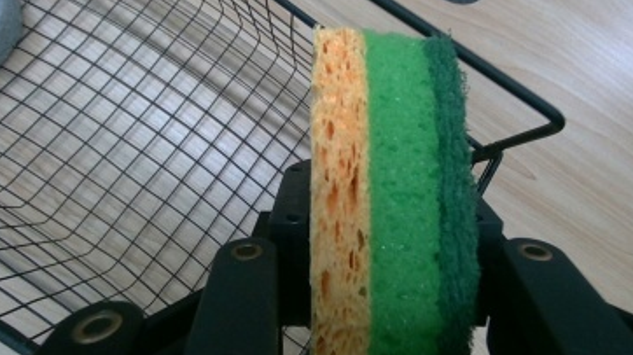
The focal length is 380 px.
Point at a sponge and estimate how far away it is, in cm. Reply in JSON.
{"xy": [396, 266], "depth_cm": 6.7}
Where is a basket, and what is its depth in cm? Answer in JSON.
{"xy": [137, 116], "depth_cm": 20.6}
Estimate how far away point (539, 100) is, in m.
0.105
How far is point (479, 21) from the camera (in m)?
0.256
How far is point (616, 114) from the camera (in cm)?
25.7
